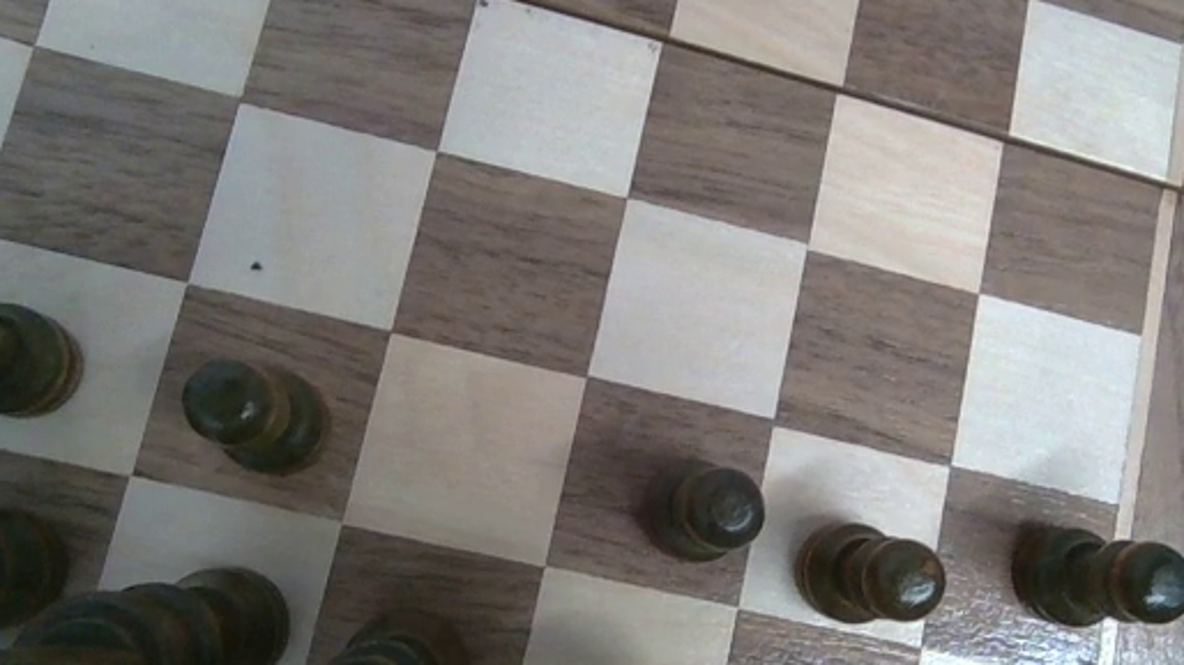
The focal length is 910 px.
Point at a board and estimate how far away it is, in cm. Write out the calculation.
Position in the image: (565, 256)
Edges: (80, 390), (1141, 481)
Size in pixels = sqrt((1141 - 80)^2 + (481 - 390)^2) = 1065 px
Physical size: about 16.8 cm
Depth = focal length * physical size / size in pixels = 910 * 16.8 / 1065 = 14.4 cm
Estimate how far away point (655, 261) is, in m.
0.144
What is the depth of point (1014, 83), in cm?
15.7
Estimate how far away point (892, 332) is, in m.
0.149
